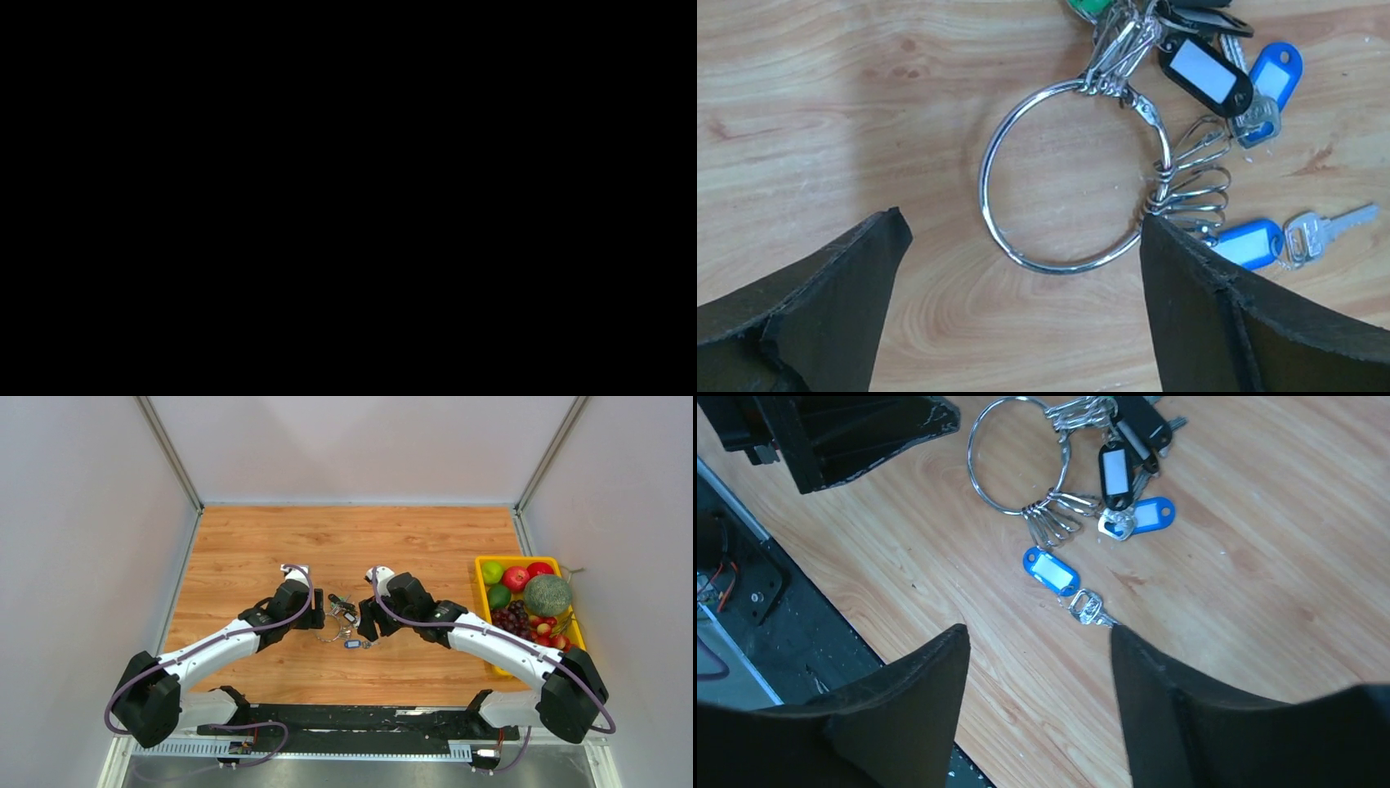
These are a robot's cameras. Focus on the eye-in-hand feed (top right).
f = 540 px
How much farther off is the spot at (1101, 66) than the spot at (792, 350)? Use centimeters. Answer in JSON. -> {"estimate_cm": 12.7}
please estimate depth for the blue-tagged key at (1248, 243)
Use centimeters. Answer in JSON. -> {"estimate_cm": 25.3}
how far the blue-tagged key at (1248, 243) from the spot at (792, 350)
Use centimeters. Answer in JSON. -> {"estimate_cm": 21.6}
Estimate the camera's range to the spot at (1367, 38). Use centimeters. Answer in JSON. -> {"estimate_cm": 25.7}
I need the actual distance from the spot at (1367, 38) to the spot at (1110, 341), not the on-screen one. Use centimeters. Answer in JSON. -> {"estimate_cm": 18.7}
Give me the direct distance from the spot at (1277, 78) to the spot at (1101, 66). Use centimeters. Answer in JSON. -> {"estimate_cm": 9.2}
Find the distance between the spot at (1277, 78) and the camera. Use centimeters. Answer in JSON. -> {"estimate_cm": 24.6}
